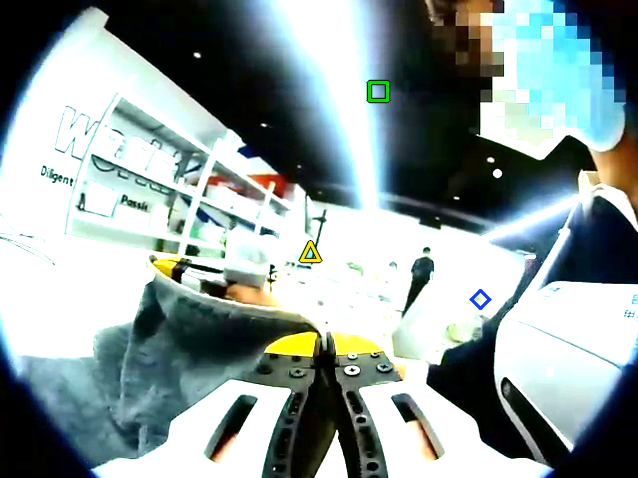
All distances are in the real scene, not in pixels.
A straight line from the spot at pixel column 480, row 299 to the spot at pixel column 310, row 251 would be 13.0 ft long.
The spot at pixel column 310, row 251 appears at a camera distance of 7.2 ft.
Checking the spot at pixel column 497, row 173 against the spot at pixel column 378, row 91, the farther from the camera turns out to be the spot at pixel column 497, row 173.
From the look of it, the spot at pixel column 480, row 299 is 11.6 ft from the camera.
